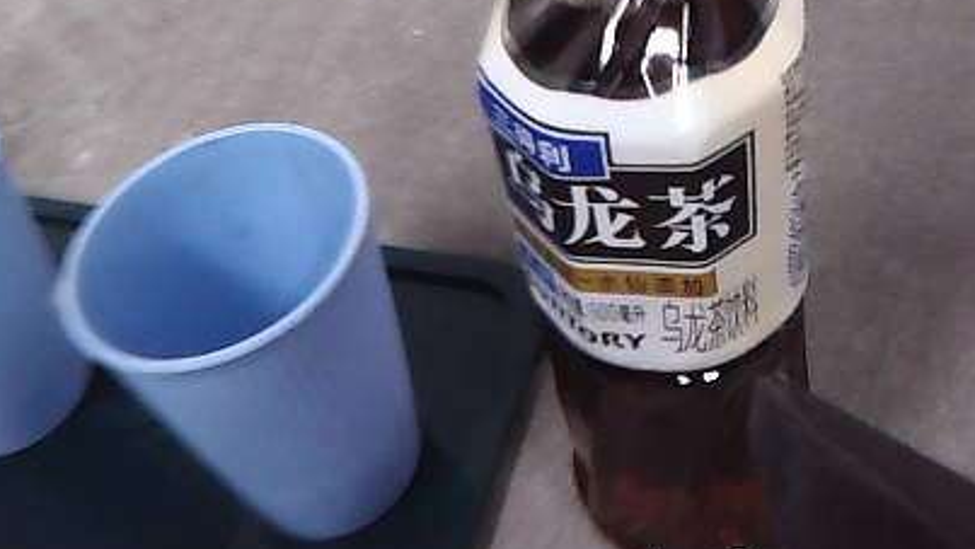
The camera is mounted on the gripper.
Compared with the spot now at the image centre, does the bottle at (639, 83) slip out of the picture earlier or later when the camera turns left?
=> Earlier.
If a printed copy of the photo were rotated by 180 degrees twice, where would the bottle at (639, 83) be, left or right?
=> Right.
